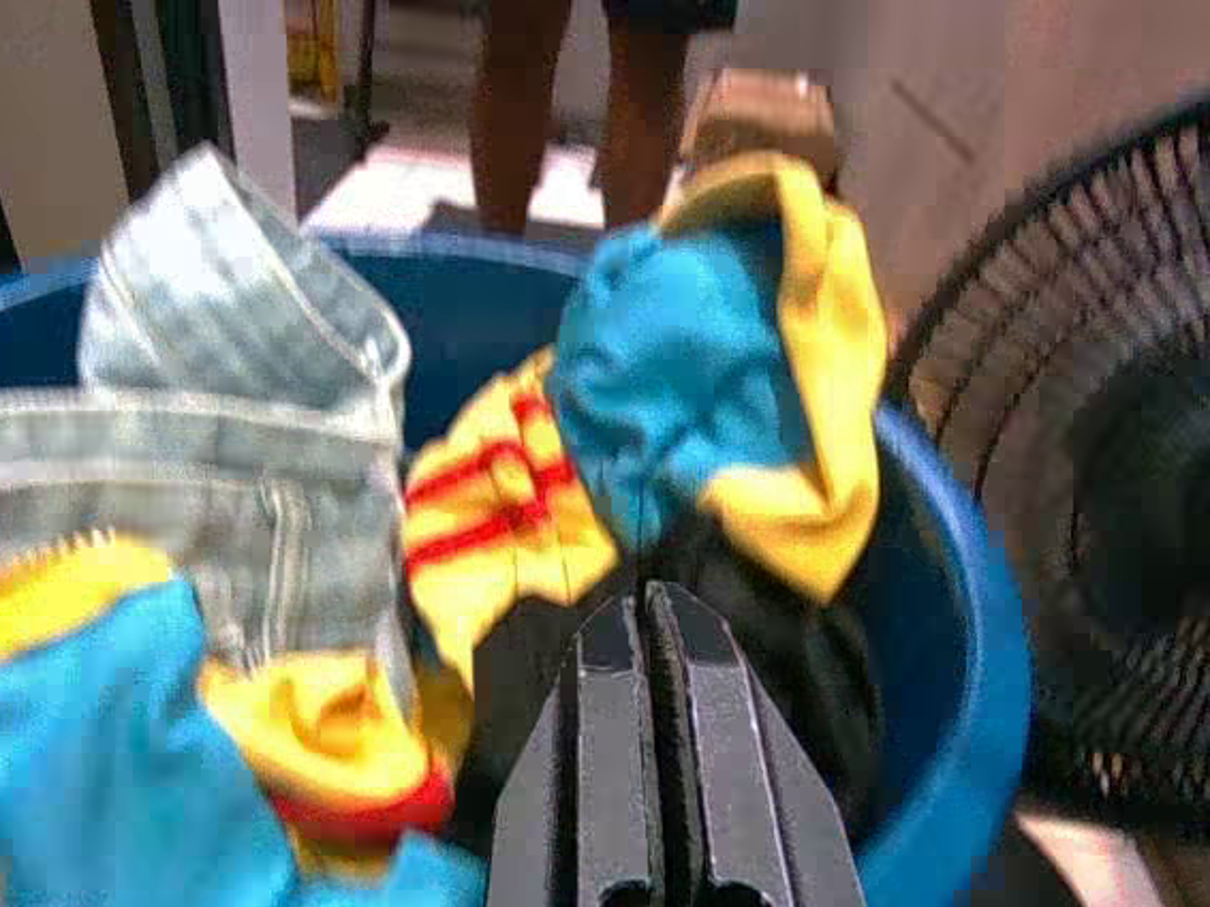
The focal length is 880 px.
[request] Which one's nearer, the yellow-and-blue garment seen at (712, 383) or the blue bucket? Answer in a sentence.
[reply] It looks like the blue bucket is nearer.
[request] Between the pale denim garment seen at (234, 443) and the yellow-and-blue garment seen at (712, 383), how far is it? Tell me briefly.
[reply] ~158 millimeters
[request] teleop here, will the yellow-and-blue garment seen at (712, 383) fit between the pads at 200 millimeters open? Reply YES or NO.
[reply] YES.
